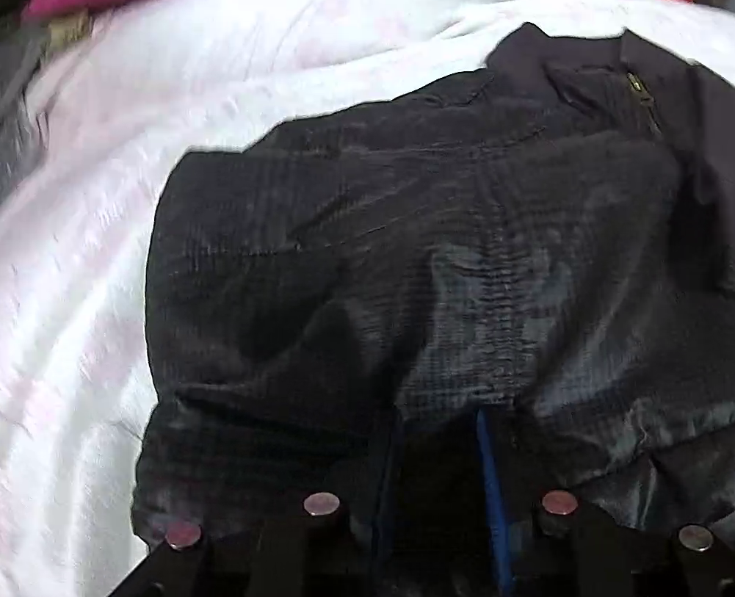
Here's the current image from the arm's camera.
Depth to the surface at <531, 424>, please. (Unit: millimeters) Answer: 109 millimeters
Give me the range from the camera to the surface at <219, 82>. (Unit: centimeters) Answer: 37.7 centimeters
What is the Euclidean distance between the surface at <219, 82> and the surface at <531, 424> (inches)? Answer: 15.9 inches
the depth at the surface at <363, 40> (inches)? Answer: 13.9 inches
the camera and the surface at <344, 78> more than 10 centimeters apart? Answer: Yes
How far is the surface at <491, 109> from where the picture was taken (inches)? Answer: 8.7 inches
